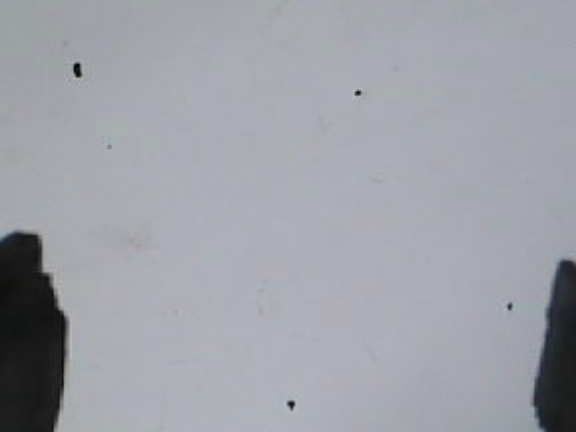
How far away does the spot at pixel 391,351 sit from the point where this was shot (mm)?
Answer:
334 millimetres.
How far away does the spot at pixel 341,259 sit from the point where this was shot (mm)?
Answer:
345 millimetres.
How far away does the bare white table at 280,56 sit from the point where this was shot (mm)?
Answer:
373 millimetres.
